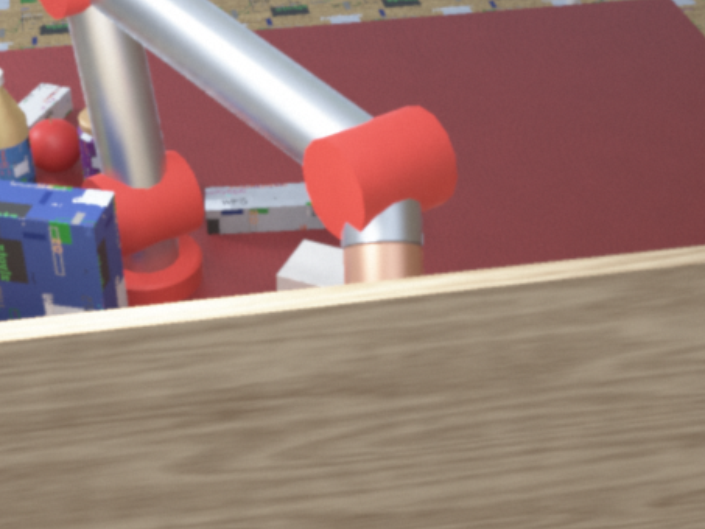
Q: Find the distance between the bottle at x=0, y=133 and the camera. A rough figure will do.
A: ~1.6 m
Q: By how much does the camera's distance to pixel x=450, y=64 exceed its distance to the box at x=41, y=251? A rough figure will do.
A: ~0.7 m
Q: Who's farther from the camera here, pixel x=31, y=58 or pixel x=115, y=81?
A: pixel x=31, y=58
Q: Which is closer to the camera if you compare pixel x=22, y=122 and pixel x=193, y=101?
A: pixel x=22, y=122
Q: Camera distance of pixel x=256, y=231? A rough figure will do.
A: ~1.7 m
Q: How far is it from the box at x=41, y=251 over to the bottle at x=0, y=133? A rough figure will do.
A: ~0.3 m
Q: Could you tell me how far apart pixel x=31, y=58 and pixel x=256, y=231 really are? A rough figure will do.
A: ~0.6 m
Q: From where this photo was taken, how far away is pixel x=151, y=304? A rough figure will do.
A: ~1.5 m
